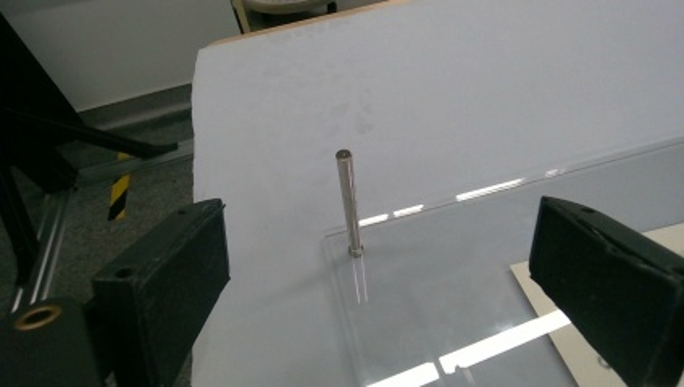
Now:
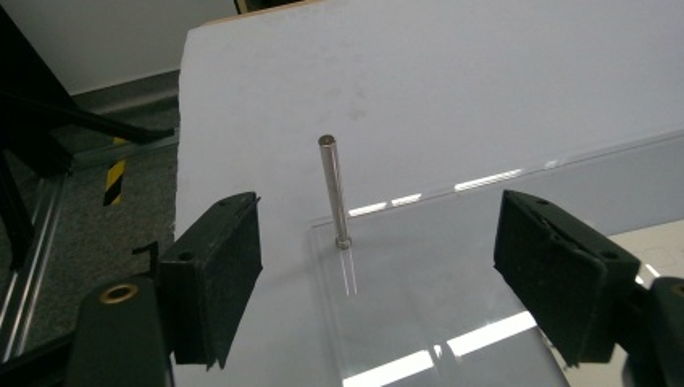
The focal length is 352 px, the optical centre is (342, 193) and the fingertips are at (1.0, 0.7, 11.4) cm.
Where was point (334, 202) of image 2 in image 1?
[348, 212]
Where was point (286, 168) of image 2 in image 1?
[298, 181]
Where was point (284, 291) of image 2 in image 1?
[300, 298]
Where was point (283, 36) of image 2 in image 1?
[289, 54]
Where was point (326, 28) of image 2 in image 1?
[331, 46]
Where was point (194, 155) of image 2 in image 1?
[209, 169]
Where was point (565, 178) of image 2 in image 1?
[566, 186]
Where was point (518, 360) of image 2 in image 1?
[529, 372]
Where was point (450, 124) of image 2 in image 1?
[453, 136]
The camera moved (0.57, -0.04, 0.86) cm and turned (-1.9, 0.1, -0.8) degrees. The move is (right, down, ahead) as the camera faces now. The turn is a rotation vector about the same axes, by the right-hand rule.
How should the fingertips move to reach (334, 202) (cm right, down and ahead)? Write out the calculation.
Match in image 1: (348, 212)
Lens distortion: small
Corrected for the turn = (348, 212) rotated by (1.9, -0.1, 0.8) degrees = (347, 200)
Disparity in x = 347 − 334 = 13 px
Pixels from centre = 347 − 342 = 5 px
Depth = (focal length × move right − pixels from centre × move ahead) / disparity = (352 × 0.57 − 5 × 0.86) / 13 = (200.64 − 4.3) / 13 = 196.34 / 13 = 15.1 cm
Right of the camera = (x − centre x) × depth / focal length = (334 − 342) × 15.1 / 352 = -0.3 cm
Down from the camera = (y − centre y) × depth / focal length = (202 − 193) × 15.1 / 352 = 0.4 cm
Offset = (right, down, depth) − fingertips = (-0.3, 0.4, 15.1) − (1.0, 0.7, 11.4) = (-1.3, -0.3, 3.7) cm
Is that point where the fingertips would close? no
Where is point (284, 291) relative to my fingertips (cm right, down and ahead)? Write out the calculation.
Match in image 1: (300, 298)
Lens distortion: small
Corrected for the turn = (300, 298) rotated by (1.9, -0.1, 0.8) degrees = (298, 285)
Disparity in x = 298 − 284 = 14 px
Pixels from centre = 298 − 342 = -44 px
Depth = (focal length × move right − pixels from centre × move ahead) / disparity = (352 × 0.57 − (-44) × 0.86) / 14 = (200.64 − (-37.84)) / 14 = 238.48 / 14 = 17.0 cm
Right of the camera = (x − centre x) × depth / focal length = (284 − 342) × 17.0 / 352 = -2.8 cm
Down from the camera = (y − centre y) × depth / focal length = (291 − 193) × 17.0 / 352 = 4.7 cm
Offset = (right, down, depth) − fingertips = (-2.8, 4.7, 17.0) − (1.0, 0.7, 11.4) = (-3.8, 4.0, 5.6) cm
Is that point where the fingertips would close? no
